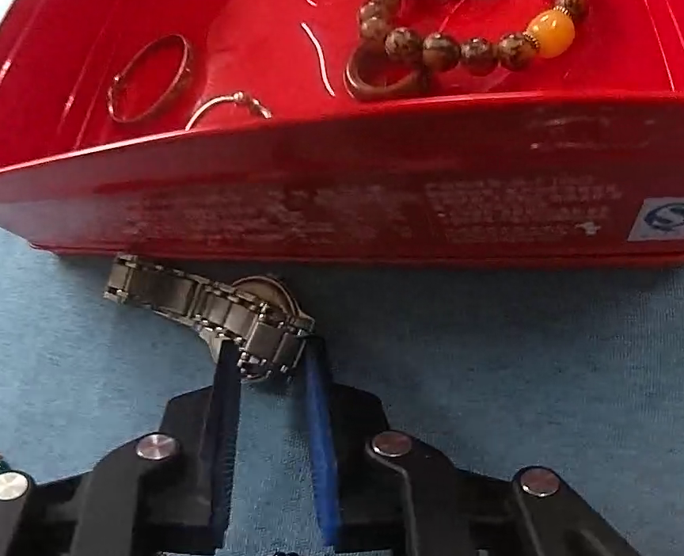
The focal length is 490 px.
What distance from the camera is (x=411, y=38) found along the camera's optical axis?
0.129m

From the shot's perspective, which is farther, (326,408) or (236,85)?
(236,85)

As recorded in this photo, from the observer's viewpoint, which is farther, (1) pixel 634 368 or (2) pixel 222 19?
(2) pixel 222 19

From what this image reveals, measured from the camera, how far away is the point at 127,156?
0.282ft

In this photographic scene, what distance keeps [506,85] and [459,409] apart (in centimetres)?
9.2

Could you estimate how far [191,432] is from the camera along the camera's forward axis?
0.286ft

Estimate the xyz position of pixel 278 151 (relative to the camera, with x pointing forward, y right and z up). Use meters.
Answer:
(0.078, -0.010, 0.021)

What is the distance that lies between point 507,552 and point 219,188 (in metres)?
0.088

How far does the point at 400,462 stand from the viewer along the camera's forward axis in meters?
0.079

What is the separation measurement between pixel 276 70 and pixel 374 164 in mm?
112

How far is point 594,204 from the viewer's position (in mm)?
78

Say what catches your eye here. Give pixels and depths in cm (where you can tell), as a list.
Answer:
- wooden ring (381, 78)
- brown bead bracelet (476, 2)
- thin ring (153, 77)
- red tin (430, 203): 8.8 cm
- metal watch (226, 306): 13.4 cm

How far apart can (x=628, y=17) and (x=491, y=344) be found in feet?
0.374

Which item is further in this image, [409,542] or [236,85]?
[236,85]

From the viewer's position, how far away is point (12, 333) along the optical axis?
7.29 inches

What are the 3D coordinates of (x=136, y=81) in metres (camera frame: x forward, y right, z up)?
(0.200, -0.095, 0.092)

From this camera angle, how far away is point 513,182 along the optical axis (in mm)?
76

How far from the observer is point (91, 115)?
8.02 inches
